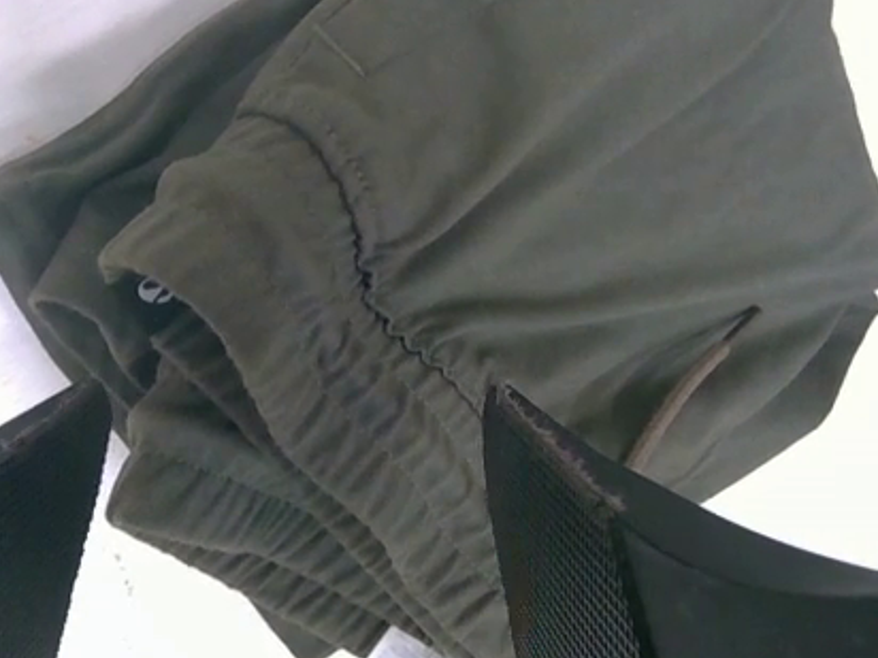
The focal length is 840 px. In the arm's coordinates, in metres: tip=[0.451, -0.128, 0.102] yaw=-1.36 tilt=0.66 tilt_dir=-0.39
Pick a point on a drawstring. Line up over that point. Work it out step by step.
Drawstring: pixel (704, 367)
Spot straight below the gripper: (245, 344)
Offset right in the image ≈ 0.152 m
Offset up in the image ≈ -0.040 m
Image right, in the arm's axes = (cos(yaw), sin(yaw)) = (cos(-1.36), sin(-1.36)) = (0.209, -0.978)
Image up, in the arm's axes = (-sin(yaw), cos(yaw)) = (0.978, 0.209)
Move = offset right × image right + offset up × image up = 0.152 × (0.209, -0.978) + (-0.040) × (0.978, 0.209) = (-0.007, -0.157) m
New position = tip + move = (0.451, -0.128) + (-0.007, -0.157) = (0.444, -0.285) m
Distance to move = √((-0.007)² + (-0.157)²) = 0.157 m
Lined up before moving (within 0.02 m)? 0.157 ≥ 0.02, so no
